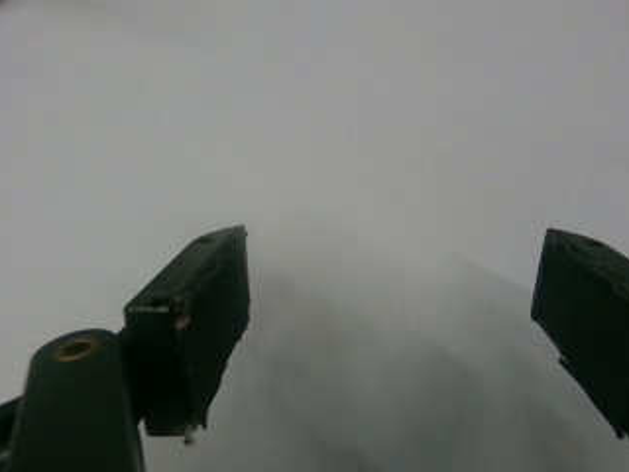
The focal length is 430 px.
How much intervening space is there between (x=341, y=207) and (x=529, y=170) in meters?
0.09

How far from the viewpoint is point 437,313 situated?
0.483 feet

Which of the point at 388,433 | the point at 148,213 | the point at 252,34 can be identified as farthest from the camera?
the point at 252,34

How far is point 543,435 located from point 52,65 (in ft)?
0.86

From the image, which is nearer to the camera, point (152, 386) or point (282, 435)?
point (152, 386)

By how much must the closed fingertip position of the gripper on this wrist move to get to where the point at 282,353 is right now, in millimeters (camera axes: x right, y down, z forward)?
(-28, 29, 28)

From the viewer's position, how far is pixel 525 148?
0.636ft

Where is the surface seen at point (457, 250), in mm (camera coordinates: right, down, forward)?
(55, 6, 161)

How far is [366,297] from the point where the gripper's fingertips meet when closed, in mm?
41

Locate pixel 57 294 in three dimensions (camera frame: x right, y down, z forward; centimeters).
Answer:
(-8.5, 1.9, 14.9)

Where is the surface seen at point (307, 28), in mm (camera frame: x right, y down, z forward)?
(-3, -121, 249)

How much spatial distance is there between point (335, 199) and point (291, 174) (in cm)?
2.3

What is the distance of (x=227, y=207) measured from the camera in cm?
17.1

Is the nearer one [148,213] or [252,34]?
[148,213]

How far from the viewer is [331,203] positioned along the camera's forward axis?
0.17 metres

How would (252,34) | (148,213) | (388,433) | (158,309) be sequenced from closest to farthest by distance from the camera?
(158,309)
(388,433)
(148,213)
(252,34)

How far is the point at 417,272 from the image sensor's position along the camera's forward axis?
15.6 cm

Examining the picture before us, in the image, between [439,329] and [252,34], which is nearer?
[439,329]

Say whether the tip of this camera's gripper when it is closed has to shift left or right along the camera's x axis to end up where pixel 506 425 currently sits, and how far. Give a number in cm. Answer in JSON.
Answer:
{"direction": "right", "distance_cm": 4.1}

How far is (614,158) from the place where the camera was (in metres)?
0.19

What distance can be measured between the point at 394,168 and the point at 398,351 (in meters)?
0.08

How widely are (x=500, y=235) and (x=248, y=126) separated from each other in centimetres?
12.0

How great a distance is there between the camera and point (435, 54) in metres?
0.24

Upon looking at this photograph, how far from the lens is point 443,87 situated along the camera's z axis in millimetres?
220

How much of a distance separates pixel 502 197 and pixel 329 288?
0.09m

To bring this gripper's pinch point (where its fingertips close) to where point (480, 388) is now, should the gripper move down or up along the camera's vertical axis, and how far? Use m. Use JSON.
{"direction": "down", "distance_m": 0.040}

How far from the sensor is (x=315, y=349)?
14.0cm
